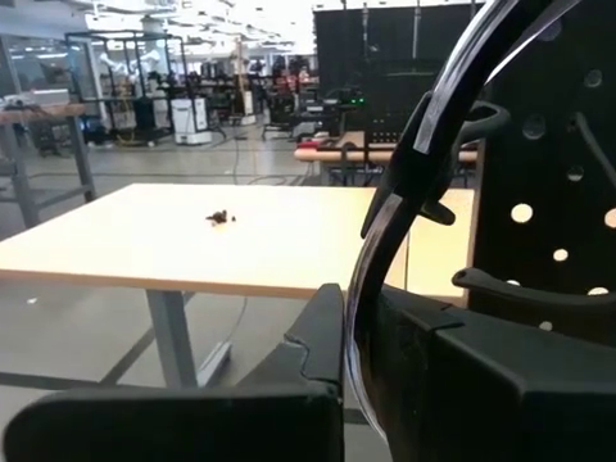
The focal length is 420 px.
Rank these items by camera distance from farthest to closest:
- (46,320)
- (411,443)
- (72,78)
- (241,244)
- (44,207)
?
(72,78)
(44,207)
(46,320)
(241,244)
(411,443)

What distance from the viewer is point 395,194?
3.39 inches

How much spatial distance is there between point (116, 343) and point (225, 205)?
3.507ft

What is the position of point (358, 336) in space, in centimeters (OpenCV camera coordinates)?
(1.2, 2.4, 9.5)

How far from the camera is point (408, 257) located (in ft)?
2.846

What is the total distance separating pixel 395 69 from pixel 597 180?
7.091 ft

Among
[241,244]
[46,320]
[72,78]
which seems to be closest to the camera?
[241,244]

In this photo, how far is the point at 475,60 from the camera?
0.246 feet

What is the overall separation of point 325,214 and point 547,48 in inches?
41.37

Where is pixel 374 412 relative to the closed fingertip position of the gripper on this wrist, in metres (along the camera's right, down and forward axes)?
(0.001, 0.021, -0.017)

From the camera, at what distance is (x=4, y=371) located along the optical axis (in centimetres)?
178.2

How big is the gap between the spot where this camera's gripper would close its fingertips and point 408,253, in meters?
0.799

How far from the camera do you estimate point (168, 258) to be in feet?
3.106

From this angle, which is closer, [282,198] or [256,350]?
[282,198]

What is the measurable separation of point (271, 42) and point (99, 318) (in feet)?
10.984

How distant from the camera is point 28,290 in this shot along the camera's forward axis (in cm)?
247.4

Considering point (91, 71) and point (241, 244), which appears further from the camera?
point (91, 71)

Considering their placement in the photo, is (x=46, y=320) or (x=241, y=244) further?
(x=46, y=320)

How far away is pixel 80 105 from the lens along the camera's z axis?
10.352 feet

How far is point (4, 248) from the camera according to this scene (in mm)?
1049

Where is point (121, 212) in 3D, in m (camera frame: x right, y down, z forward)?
(-0.573, -0.057, 1.289)

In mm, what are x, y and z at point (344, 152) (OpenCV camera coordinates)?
(195, -418, 2205)

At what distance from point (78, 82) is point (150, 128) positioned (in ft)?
2.824

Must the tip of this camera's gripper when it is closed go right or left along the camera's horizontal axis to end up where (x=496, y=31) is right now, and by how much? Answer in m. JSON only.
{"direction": "right", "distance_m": 0.020}

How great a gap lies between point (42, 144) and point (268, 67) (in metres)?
2.451

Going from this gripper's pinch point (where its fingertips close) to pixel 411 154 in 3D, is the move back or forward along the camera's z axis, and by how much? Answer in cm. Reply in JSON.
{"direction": "back", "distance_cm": 2.6}

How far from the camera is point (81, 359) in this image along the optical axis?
6.005 ft
